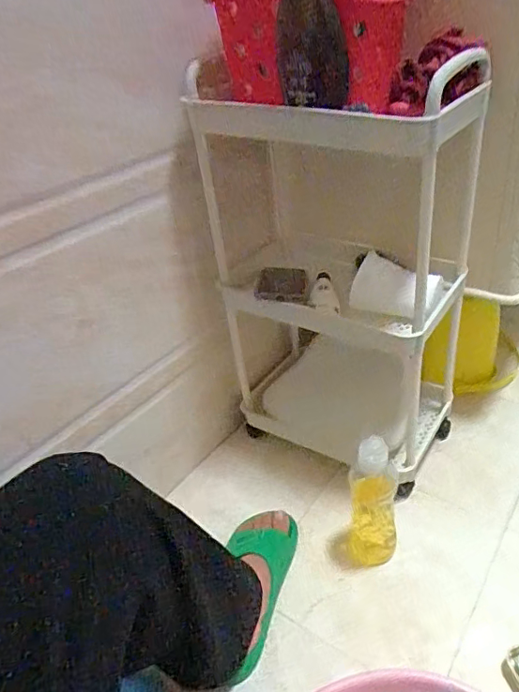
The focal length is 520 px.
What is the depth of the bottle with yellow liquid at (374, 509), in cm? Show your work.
Endpoints: (372, 435), (372, 567)
True span ~ 19.6 cm
Apparent span = 567 - 435 = 132 px
Depth = focal length * true span / apparent span = 520 * 19.6 / 132 = 77.2 cm
